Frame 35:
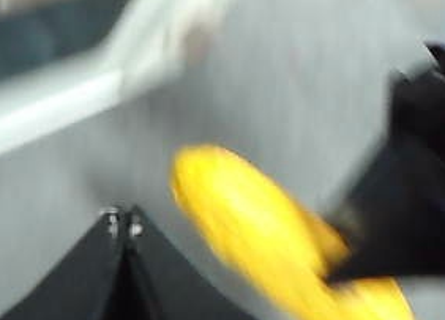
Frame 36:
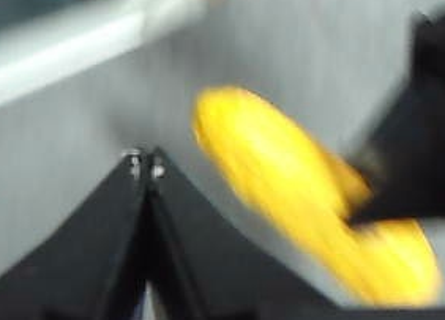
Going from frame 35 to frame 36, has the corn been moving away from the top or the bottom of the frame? the bottom
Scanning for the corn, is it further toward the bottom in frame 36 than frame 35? no
